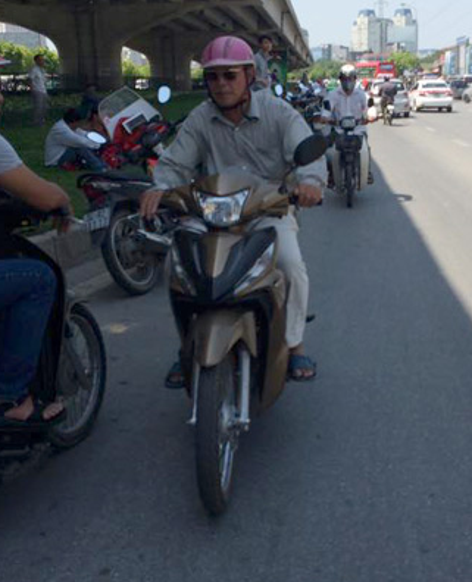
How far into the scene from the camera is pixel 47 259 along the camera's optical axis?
3216 mm

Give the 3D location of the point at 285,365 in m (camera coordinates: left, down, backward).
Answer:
(-0.21, 0.31, -3.42)

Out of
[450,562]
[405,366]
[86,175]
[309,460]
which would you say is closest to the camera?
[450,562]

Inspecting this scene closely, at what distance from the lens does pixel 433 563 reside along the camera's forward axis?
8.90ft

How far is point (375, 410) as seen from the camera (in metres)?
3.94

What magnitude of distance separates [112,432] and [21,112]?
69.0ft

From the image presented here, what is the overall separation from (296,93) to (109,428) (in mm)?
16708

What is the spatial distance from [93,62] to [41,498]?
111 ft

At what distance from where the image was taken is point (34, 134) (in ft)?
60.3

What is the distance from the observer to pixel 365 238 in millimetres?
8273

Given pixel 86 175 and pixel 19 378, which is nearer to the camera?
pixel 19 378

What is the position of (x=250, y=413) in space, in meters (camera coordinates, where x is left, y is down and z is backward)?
(-0.06, 0.53, -3.50)

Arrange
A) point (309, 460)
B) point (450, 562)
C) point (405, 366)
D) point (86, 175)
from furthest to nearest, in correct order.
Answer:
point (86, 175) > point (405, 366) > point (309, 460) > point (450, 562)

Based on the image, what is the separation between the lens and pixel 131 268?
6.34 metres

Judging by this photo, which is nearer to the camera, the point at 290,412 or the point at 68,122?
the point at 290,412

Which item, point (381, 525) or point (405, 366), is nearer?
point (381, 525)

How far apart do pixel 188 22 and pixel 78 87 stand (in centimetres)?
1154

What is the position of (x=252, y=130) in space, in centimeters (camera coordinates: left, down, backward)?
(-8, -78, -381)

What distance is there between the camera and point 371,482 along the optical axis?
3262 mm

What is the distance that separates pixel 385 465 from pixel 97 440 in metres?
1.32

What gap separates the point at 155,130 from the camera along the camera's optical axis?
288 inches

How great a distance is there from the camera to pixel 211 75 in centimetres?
361

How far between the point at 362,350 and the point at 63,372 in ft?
6.63
